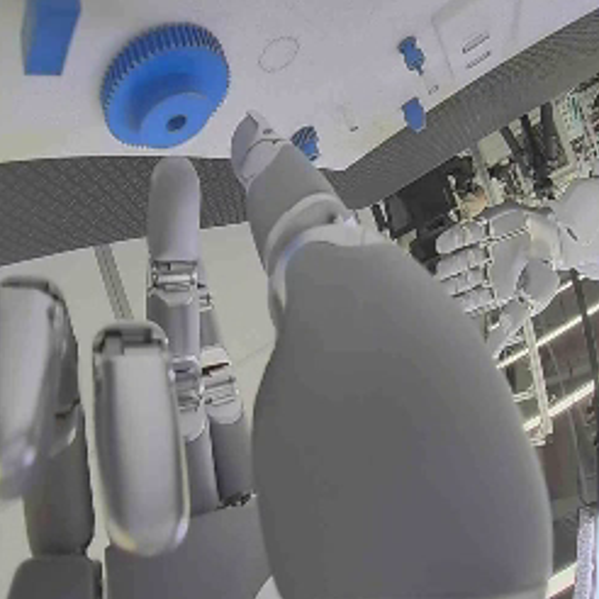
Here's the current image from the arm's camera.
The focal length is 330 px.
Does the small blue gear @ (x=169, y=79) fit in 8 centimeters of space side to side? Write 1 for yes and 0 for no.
1
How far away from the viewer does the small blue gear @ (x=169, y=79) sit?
Approx. 11.9 centimeters
